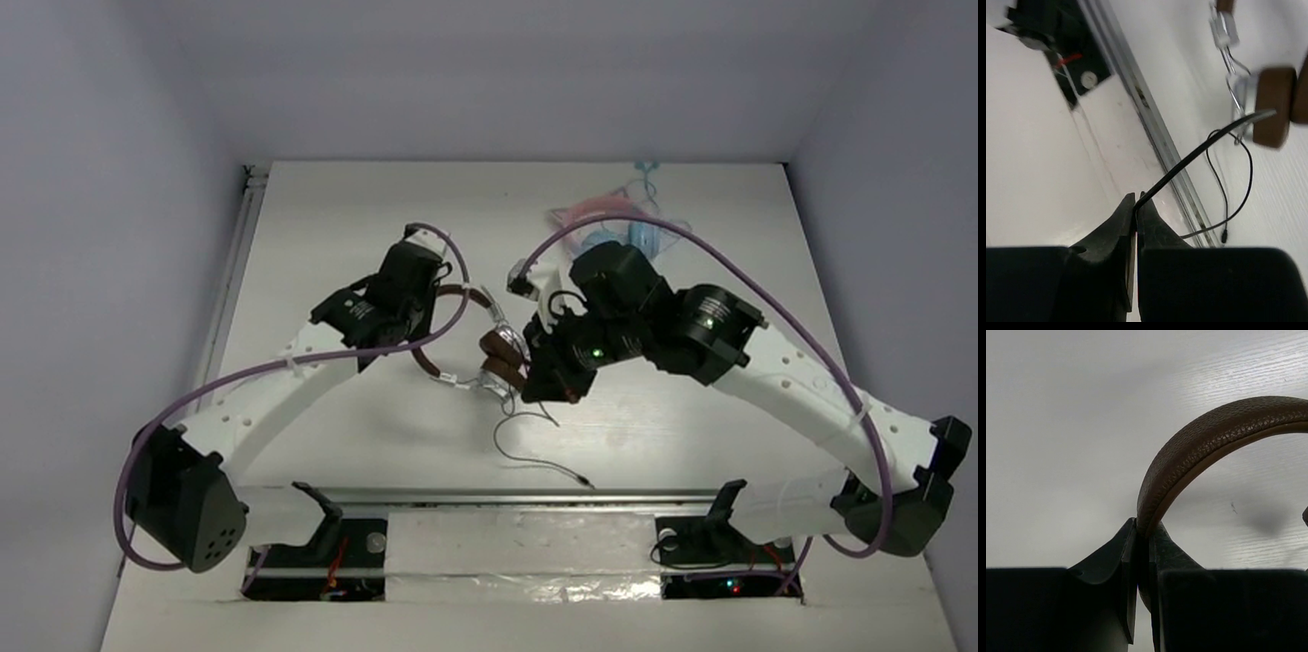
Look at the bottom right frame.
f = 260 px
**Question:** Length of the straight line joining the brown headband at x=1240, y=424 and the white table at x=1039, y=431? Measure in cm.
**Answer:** Around 26.1 centimeters.

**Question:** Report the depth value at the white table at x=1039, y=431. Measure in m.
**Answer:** The depth is 0.304 meters.

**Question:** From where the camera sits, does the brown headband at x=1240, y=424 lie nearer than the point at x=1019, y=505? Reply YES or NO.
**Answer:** YES

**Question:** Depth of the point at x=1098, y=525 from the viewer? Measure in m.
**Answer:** Roughly 0.308 meters from the viewpoint.

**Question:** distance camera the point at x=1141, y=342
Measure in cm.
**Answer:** It's about 27.7 centimeters away.

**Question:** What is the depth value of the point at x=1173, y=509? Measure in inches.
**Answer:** About 11.6 inches.

